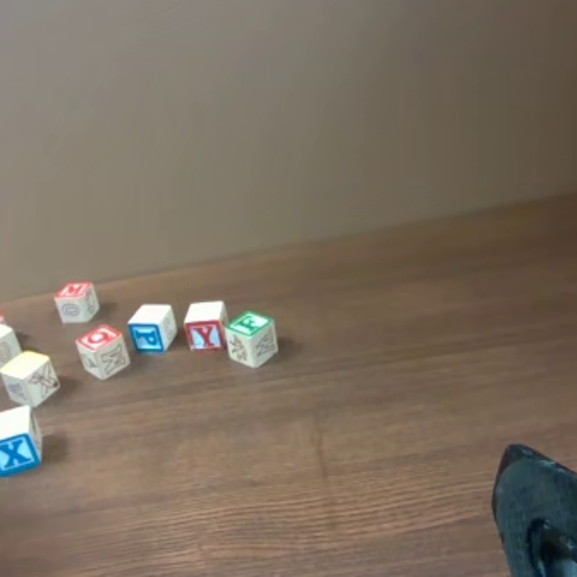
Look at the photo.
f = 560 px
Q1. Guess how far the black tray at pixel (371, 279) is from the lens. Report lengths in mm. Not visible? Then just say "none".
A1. none

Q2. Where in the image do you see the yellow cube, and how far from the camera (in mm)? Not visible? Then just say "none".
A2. (28, 376), 430 millimeters

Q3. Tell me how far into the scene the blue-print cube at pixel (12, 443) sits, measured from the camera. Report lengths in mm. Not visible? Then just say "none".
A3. Around 365 millimeters

